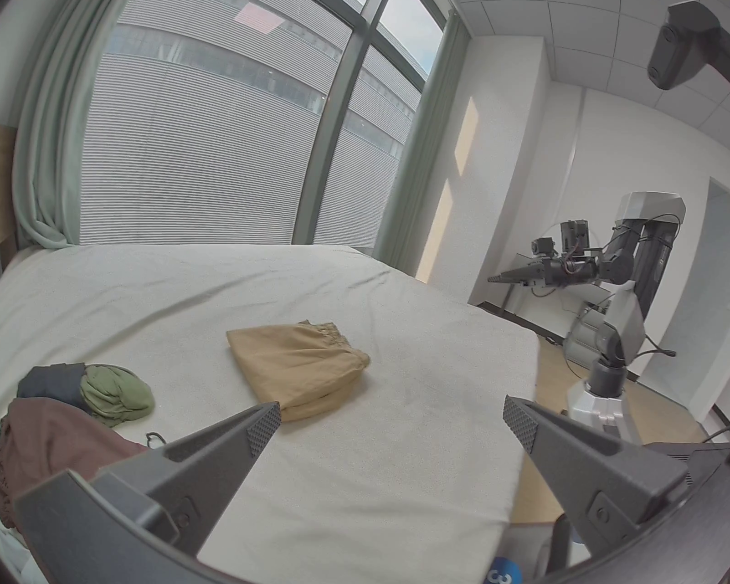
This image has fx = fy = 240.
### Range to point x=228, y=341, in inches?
That's 18.1 inches.

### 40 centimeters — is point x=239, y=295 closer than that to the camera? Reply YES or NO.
NO

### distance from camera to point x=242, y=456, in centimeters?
I'd estimate 6.8 centimeters.

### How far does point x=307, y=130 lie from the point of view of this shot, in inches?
51.4 inches.

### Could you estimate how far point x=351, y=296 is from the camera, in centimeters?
It's about 91.3 centimeters away.

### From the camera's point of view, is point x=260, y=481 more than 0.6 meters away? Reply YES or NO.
NO

